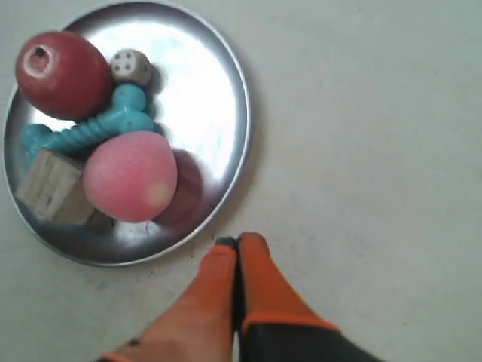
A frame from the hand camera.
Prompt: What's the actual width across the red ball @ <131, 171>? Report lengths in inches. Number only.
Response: 2.9

